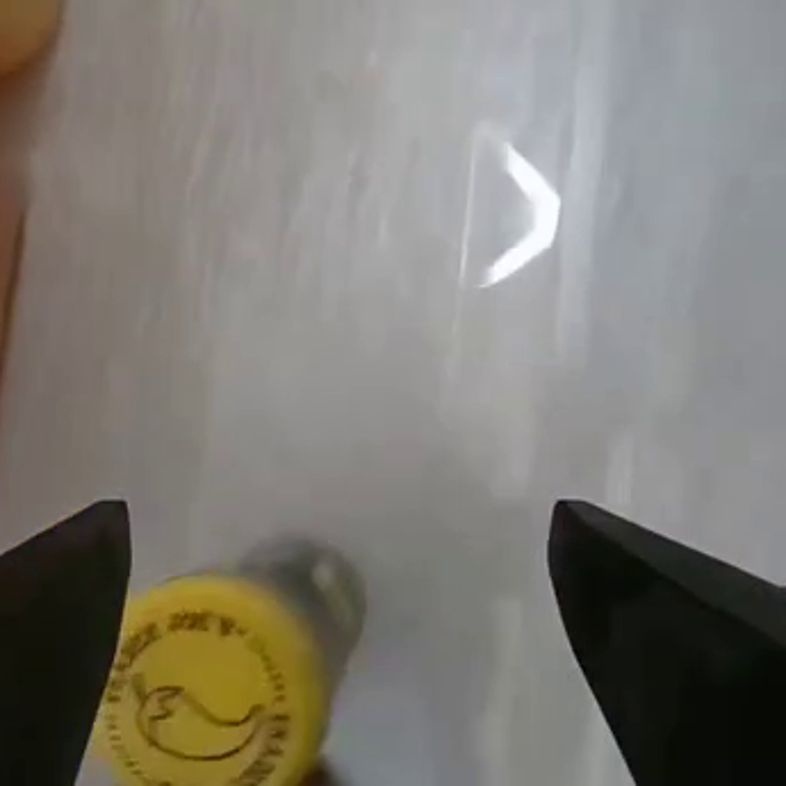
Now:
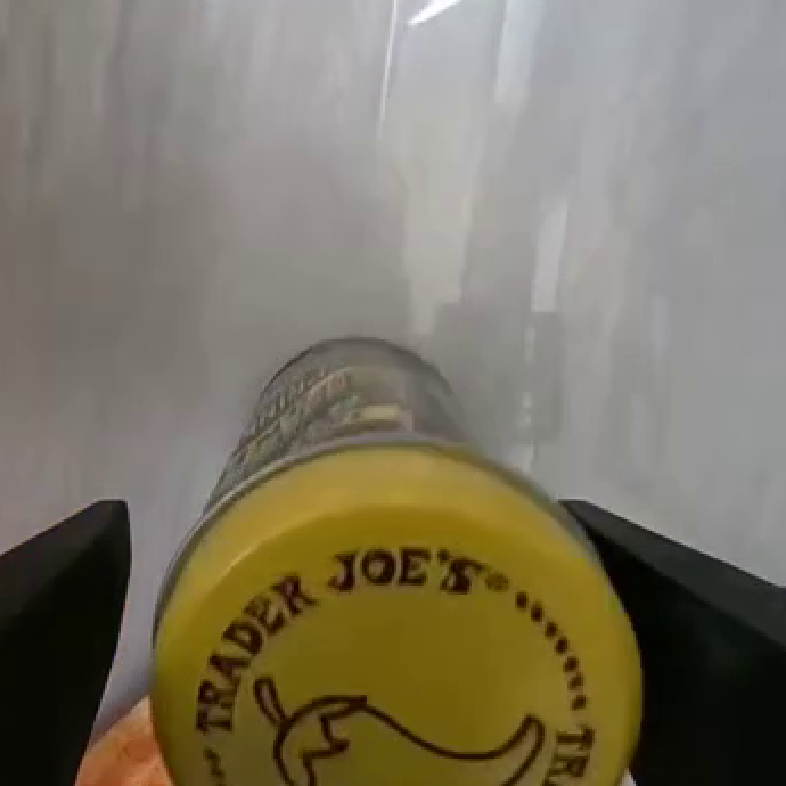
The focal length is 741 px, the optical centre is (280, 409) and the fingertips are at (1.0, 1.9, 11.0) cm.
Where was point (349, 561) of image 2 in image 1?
[177, 617]
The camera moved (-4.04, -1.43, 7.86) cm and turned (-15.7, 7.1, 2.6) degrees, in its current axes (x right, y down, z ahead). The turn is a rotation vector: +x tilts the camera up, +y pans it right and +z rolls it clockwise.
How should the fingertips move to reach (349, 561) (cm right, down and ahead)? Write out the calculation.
Match in image 1: (177, 617)
Lens distortion: small
Without the rotation = (177, 617) rotated by (15.7, -7.1, -2.6) degrees = (92, 417)
Shift in x = 92 − 349 = -257 px
Pixels from centre = 92 − 280 = -188 px
Depth = (focal length × move right − pixels from centre × move ahead) / shift = (741 × (-4.04) − (-188) × 7.86) / (-257) = (-2993.64 − (-1477.68)) / (-257) = -1515.96 / (-257) = 5.9 cm
Right of the camera = (x − centre x) × depth / focal length = (349 − 280) × 5.9 / 741 = 0.5 cm
Down from the camera = (y − centre y) × depth / focal length = (561 − 409) × 5.9 / 741 = 1.2 cm
Offset = (right, down, depth) − fingertips = (0.5, 1.2, 5.9) − (1.0, 1.9, 11.0) = (-0.5, -0.7, -5.1) cm
Would the fingertips close on that exact spot? no
